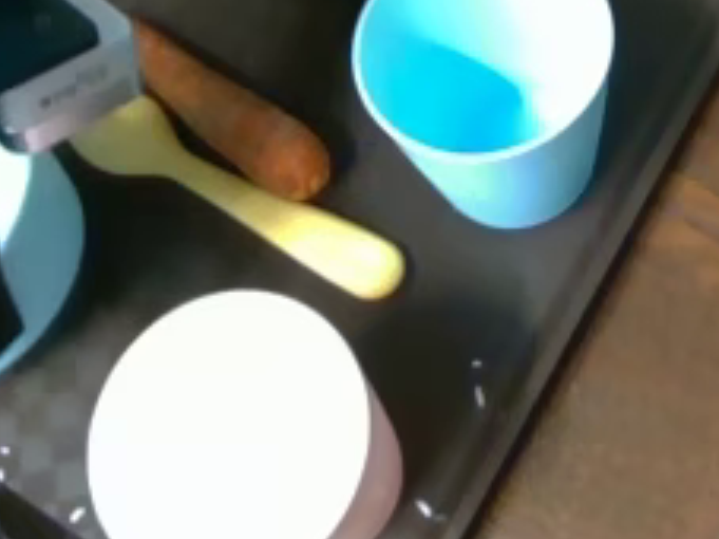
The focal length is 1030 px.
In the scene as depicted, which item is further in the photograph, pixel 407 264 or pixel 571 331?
pixel 407 264

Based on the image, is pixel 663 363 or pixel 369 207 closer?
pixel 663 363

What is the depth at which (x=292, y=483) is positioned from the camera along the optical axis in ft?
0.861

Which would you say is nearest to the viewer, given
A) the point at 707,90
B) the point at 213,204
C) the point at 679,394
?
the point at 679,394

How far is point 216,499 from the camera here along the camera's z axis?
0.875 ft

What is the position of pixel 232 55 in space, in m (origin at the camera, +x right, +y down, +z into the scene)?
(-0.050, -0.086, 0.416)

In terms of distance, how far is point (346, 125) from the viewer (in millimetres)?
391

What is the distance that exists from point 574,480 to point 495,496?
0.085 feet

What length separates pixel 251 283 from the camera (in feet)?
1.244

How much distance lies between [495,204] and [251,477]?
0.380 ft

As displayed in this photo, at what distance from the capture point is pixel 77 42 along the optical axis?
25.6 centimetres

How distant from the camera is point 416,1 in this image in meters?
0.315

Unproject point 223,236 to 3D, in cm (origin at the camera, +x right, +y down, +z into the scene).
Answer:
(-4.9, -1.3, 38.9)

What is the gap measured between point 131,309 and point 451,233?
0.121 metres

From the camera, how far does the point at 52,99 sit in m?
0.257

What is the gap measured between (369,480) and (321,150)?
0.138 meters

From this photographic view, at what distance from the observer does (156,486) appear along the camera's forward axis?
0.890 feet

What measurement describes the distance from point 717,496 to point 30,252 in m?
0.237

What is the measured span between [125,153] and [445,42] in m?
0.142

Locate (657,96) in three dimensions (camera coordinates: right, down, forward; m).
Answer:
(0.108, -0.062, 0.360)

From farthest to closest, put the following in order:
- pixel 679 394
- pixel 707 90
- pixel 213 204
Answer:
pixel 213 204 > pixel 707 90 > pixel 679 394

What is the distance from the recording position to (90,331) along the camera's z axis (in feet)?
1.279

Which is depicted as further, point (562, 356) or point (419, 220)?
point (419, 220)
